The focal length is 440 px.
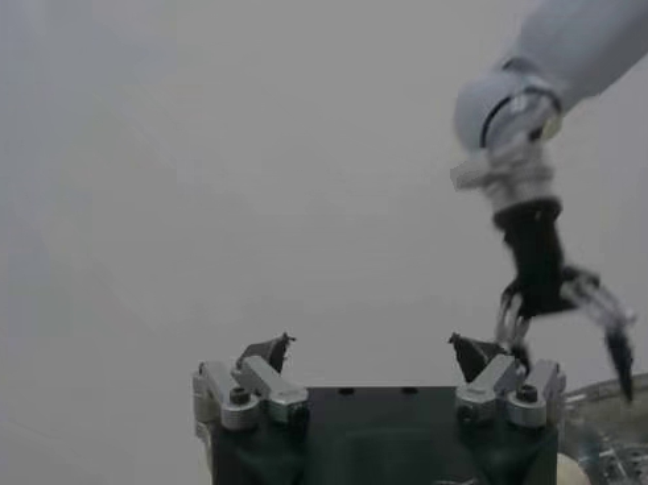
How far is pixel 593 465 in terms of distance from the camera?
1.504ft

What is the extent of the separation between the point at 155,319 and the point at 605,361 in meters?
0.771

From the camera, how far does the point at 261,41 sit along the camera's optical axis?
31.28 inches

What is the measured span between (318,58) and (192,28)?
9.07 inches

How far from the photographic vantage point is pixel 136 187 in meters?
0.742

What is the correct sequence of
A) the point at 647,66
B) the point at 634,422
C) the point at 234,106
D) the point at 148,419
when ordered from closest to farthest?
1. the point at 634,422
2. the point at 148,419
3. the point at 234,106
4. the point at 647,66

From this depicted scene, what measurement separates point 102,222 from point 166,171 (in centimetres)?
13.2

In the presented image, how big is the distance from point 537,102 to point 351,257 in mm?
413

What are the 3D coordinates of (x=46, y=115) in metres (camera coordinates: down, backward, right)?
(-0.212, -0.746, -0.461)

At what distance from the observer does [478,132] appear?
0.437 metres

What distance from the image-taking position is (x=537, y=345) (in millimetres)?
730

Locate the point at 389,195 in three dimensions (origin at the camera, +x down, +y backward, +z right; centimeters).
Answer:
(-8.4, -77.6, 11.9)

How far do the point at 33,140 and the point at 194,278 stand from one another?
0.351m

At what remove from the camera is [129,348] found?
2.300ft

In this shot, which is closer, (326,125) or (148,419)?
(148,419)

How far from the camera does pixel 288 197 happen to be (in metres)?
0.760

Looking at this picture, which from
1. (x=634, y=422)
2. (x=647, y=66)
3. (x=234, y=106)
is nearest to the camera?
(x=634, y=422)

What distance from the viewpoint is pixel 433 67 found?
82.2 centimetres

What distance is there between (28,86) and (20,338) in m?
0.414

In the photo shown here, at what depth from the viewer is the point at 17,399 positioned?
68.1cm

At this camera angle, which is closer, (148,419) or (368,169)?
(148,419)

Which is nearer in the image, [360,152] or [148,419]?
[148,419]

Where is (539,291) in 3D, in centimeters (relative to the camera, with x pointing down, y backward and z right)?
(4.8, -40.8, 20.8)
